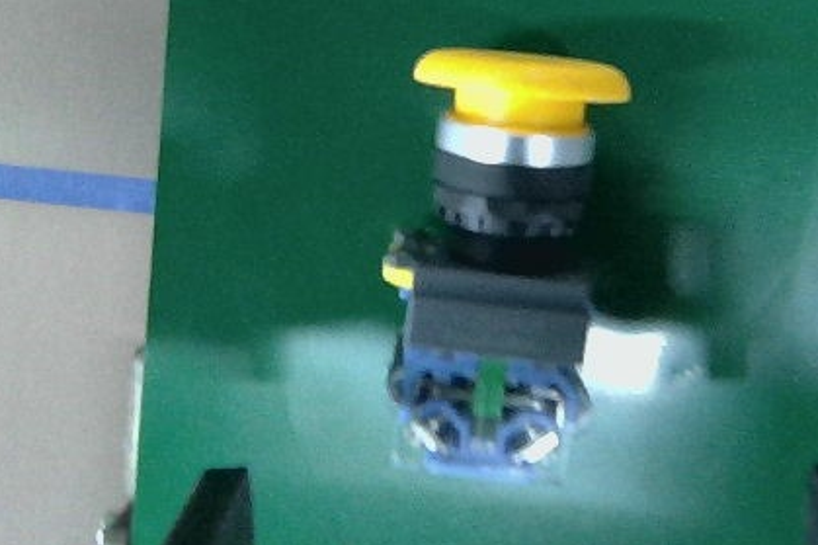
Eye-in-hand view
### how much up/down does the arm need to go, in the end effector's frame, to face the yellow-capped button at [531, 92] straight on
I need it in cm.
6.8 up

